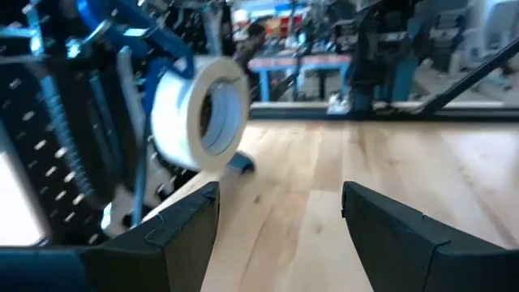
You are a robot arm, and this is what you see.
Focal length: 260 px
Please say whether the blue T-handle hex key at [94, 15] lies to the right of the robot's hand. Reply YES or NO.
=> NO
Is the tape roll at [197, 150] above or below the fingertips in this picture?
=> above
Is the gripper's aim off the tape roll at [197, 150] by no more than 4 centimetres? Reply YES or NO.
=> NO
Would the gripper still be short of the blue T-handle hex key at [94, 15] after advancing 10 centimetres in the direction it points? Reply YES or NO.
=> NO
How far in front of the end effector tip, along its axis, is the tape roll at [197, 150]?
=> roughly 13 centimetres
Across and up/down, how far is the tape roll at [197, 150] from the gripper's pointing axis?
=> left: 7 centimetres and down: 3 centimetres
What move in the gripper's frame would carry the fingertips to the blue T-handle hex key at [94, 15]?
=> left: 9 centimetres, up: 7 centimetres and forward: 5 centimetres
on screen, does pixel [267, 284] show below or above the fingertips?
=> below
